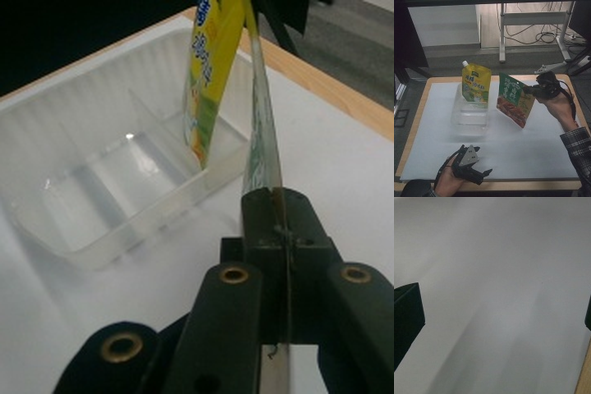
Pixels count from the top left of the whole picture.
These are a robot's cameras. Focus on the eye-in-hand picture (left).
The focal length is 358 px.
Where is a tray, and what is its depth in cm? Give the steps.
Location: (41, 140)
Endpoints: (94, 67), (171, 223)
Apparent size = sqrt((171 - 94)^2 + (223 - 67)^2) = 174 px
Actual size: about 16.8 cm
Distance = focal length * actual size / apparent size = 358 * 16.8 / 174 = 34.6 cm
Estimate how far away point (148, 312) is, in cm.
29.4
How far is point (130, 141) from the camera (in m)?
0.404
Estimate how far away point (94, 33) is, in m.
1.303
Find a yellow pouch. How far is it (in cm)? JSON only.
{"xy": [210, 74], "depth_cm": 26.3}
